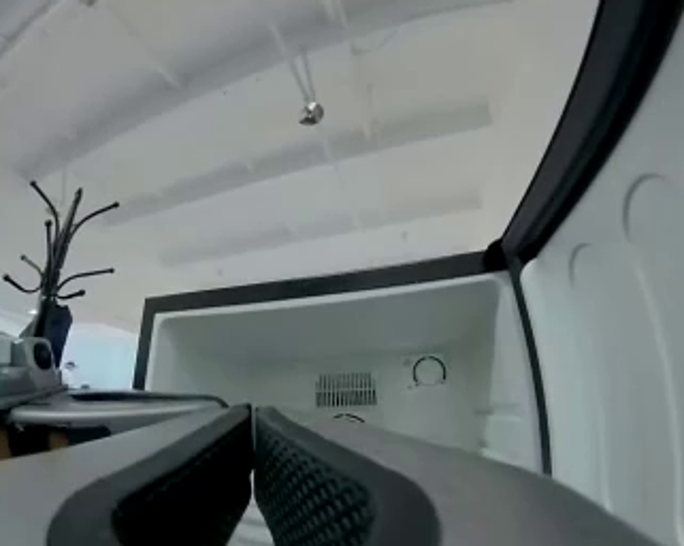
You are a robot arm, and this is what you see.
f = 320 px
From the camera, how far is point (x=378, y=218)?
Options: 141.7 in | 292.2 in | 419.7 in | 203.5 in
203.5 in
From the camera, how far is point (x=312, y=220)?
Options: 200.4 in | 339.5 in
200.4 in
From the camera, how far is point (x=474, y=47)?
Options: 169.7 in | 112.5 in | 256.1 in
112.5 in
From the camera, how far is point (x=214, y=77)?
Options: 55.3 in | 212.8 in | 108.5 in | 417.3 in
108.5 in
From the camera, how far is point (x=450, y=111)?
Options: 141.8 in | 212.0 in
141.8 in
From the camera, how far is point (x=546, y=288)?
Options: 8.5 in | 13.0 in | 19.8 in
8.5 in
